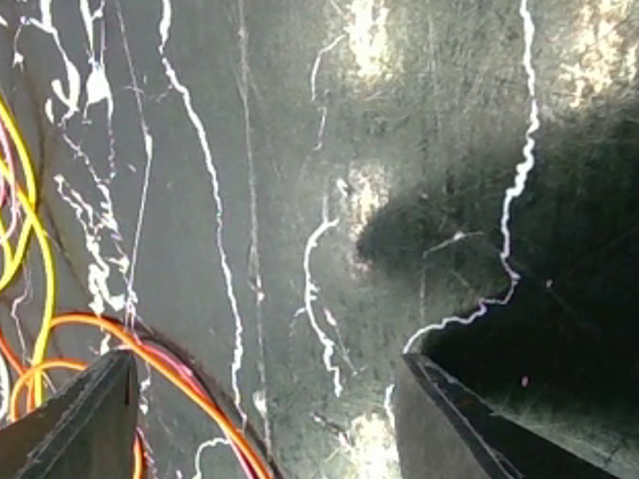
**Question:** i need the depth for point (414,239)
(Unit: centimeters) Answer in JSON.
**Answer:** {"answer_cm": 14.0}

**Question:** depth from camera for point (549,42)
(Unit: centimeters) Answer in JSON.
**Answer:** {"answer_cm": 11.3}

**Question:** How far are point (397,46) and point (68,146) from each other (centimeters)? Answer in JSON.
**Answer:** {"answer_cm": 10.6}

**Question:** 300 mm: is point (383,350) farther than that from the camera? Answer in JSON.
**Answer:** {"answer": false}

